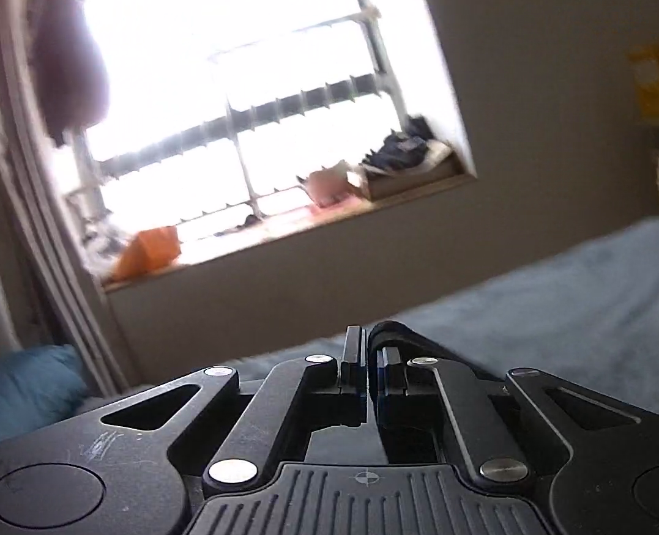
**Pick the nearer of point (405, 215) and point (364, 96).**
Point (405, 215).

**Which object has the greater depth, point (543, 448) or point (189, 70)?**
Point (189, 70).

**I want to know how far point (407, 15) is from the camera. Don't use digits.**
One hundred fifty-one centimetres.

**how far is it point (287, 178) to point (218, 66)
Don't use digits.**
Sixty-two centimetres.

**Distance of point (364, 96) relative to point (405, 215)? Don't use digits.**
Eighty-five centimetres.

